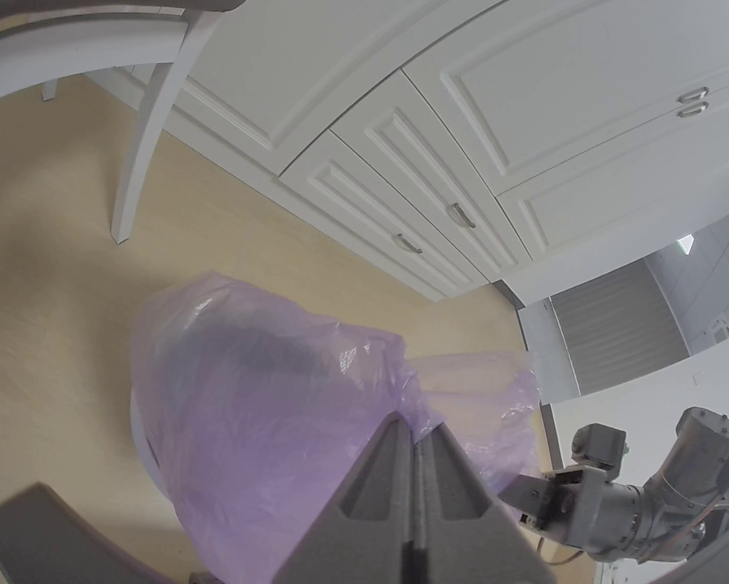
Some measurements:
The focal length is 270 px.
Operator: How much distance separates the camera from the surface at (233, 109)?
Robot: 461 mm
Operator: How much distance separates the camera from the surface at (466, 52)?
Robot: 343 mm
Operator: How much distance separates the camera from the surface at (587, 303)?
Robot: 5253 mm
Operator: How much distance separates the camera from the surface at (257, 145)?
Robot: 529 mm
Operator: How much distance separates the camera from the surface at (654, 245)?
Robot: 1468 mm
